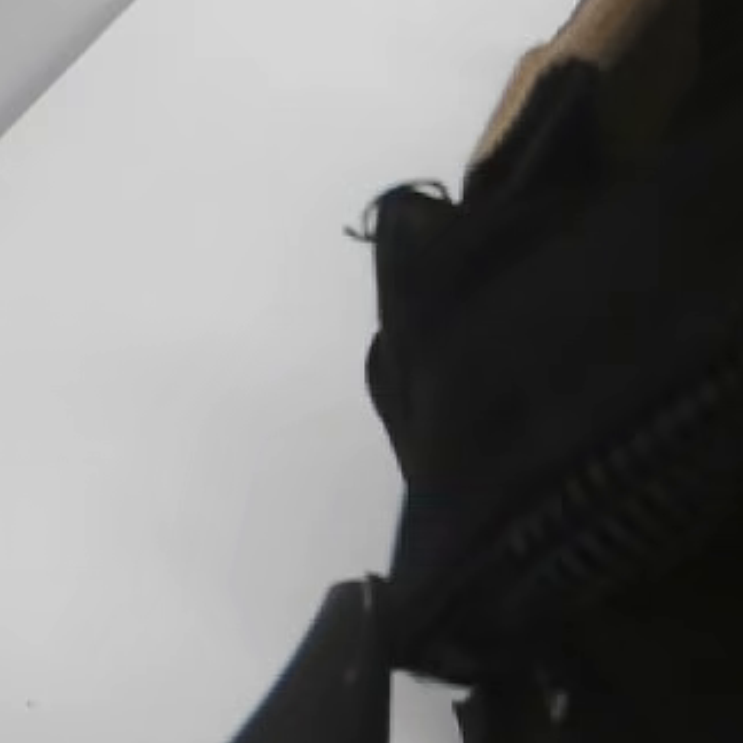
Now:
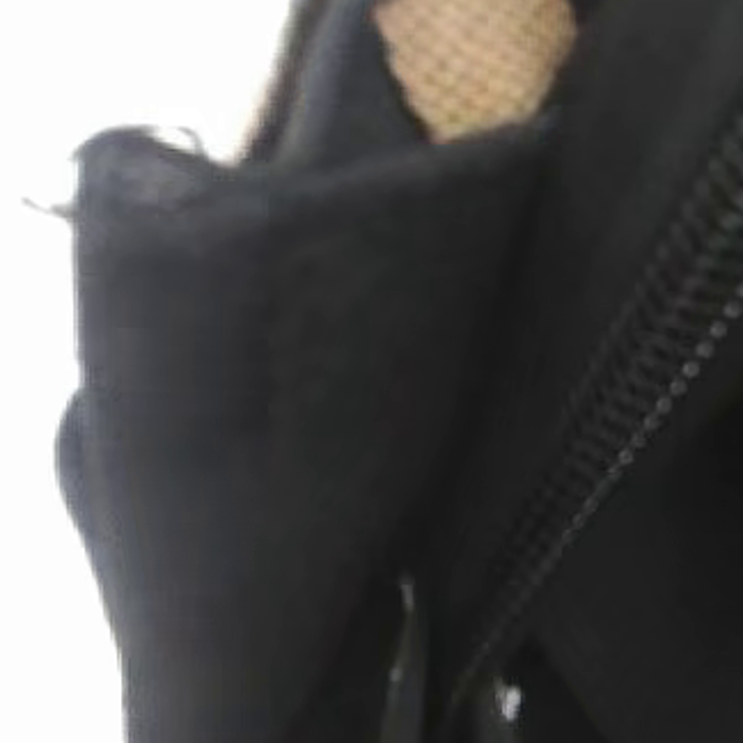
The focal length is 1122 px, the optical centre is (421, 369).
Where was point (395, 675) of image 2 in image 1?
on the gripper
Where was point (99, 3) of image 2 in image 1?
out of view
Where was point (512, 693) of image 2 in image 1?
on the gripper
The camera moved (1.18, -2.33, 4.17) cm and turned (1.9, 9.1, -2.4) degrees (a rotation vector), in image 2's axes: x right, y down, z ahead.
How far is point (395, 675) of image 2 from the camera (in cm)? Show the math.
Same point in image 1: it moves with the camera, so can't triangulate
Estimated depth ≈ 9.4 cm
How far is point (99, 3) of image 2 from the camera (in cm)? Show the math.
Same point in image 1: out of view, so can't triangulate
Estimated depth ≈ 40.4 cm
